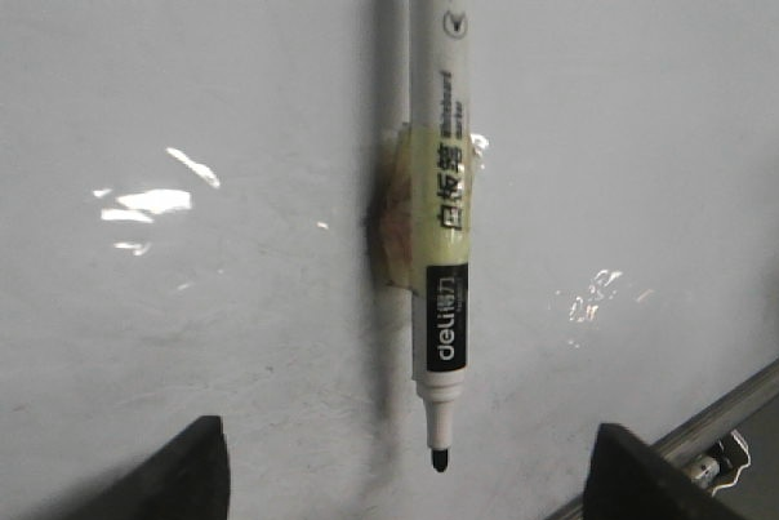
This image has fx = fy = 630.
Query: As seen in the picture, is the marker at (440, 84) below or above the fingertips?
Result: Above.
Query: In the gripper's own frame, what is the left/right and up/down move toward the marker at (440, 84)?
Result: Right by 0.7cm and up by 6.3cm.
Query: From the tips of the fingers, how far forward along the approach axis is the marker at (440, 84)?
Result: 5.4cm.
